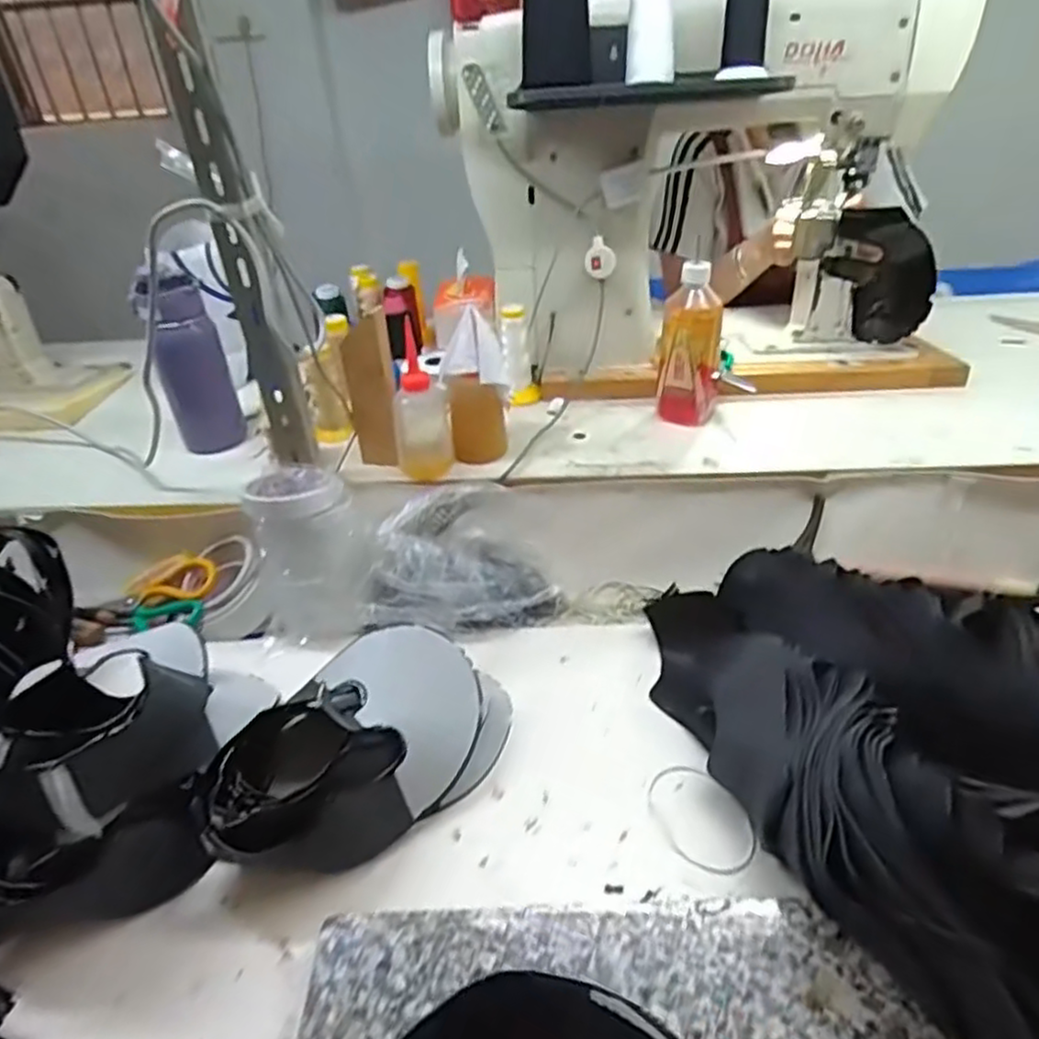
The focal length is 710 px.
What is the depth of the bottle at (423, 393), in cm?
77.5
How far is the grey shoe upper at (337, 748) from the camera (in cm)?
56.8
